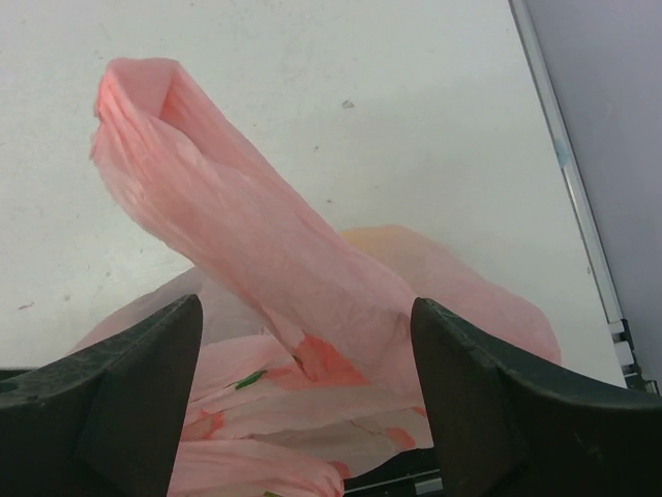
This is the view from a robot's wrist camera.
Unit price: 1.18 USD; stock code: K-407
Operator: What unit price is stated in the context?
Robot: The stated unit price is 1.18 USD.
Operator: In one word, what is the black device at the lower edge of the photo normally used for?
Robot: Grasping
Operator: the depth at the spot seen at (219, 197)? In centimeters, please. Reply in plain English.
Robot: Somewhere near 13.4 cm.
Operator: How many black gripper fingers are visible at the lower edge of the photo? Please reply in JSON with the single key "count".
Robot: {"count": 2}
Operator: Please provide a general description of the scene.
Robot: A crumpled, thin, translucent pink item with some red markings lies on a pale, lightly marked surface. Dark gripper parts extend into the lower part of the view, and a grey area bordered by a metallic-looking strip runs along the right side.
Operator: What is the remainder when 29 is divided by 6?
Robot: The remainder when 29 is divided by 6 is 5.
